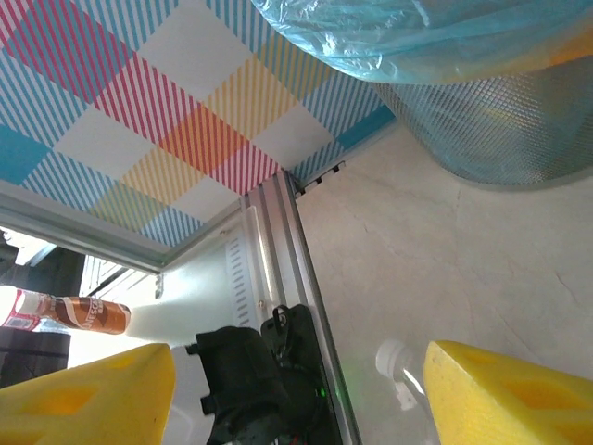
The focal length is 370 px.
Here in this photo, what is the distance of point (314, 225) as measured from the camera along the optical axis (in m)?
0.470

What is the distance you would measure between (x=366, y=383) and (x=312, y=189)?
0.252m

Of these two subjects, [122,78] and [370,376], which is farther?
[122,78]

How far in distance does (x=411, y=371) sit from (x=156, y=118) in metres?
0.395

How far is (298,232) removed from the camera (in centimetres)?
48.2

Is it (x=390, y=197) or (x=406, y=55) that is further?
(x=390, y=197)

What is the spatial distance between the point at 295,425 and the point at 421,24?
0.328 meters

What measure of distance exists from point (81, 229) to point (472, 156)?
1.762 ft

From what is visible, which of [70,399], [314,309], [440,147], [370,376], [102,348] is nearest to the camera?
[70,399]

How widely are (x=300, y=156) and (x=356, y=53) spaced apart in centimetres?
34.5

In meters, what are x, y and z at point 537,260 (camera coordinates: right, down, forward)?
(0.205, 0.031, 0.302)

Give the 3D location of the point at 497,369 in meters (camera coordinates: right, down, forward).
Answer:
(0.041, 0.029, 0.073)

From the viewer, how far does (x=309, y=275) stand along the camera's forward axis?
443 mm

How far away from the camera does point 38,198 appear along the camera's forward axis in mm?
502

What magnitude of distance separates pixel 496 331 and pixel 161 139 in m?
0.426

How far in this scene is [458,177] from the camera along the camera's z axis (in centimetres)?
37.3

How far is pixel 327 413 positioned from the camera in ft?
1.162

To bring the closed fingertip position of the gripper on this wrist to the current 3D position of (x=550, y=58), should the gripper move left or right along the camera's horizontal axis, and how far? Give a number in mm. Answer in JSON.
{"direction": "right", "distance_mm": 122}

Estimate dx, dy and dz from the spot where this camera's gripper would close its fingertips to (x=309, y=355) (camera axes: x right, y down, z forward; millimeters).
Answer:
(18, 107, 298)

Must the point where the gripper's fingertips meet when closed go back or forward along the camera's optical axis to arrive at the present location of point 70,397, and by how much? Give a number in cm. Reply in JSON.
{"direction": "back", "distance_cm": 2.2}

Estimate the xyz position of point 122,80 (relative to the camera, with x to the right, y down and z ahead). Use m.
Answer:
(-0.186, -0.158, 0.397)

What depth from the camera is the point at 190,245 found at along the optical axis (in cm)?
62.3

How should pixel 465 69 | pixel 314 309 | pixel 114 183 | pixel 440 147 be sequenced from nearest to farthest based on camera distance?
pixel 465 69 < pixel 440 147 < pixel 314 309 < pixel 114 183

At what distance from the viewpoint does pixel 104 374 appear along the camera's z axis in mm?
73

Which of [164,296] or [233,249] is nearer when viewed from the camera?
[233,249]

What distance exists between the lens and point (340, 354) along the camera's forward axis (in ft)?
1.242

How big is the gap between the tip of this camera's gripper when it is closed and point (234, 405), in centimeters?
19.1
